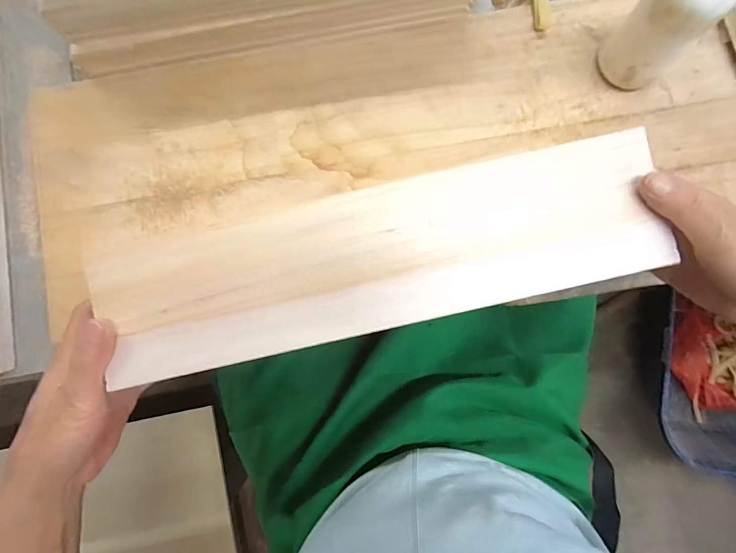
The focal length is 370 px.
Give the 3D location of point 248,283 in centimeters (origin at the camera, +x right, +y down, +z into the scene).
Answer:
(-8.0, 0.5, 24.4)

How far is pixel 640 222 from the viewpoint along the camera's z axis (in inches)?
9.59

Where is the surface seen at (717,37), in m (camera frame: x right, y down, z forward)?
(0.348, -0.238, 0.364)

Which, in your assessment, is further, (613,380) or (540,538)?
(613,380)

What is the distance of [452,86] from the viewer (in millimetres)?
360

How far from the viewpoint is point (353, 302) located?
0.243 m

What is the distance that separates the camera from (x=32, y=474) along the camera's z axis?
8.88 inches

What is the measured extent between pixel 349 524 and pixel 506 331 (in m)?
0.274

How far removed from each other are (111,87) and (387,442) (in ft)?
1.432

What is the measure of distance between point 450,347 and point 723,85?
378 millimetres

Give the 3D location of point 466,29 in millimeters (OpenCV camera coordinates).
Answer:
(98, -246, 364)

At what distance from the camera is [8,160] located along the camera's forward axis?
0.372 m

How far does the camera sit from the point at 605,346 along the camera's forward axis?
100.1 cm

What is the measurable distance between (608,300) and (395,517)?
0.948 meters

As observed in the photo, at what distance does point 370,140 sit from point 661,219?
24.1 centimetres

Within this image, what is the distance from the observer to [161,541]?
1.850 ft

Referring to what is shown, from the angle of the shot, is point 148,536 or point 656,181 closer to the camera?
point 656,181

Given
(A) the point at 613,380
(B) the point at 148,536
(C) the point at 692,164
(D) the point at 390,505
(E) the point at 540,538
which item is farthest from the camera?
(A) the point at 613,380

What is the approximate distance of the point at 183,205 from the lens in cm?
35.2

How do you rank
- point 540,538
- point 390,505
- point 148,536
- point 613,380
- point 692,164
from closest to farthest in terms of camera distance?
1. point 540,538
2. point 390,505
3. point 692,164
4. point 148,536
5. point 613,380

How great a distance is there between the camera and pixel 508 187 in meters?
0.252

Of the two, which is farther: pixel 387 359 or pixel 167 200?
pixel 387 359

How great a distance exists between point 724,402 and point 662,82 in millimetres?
1006
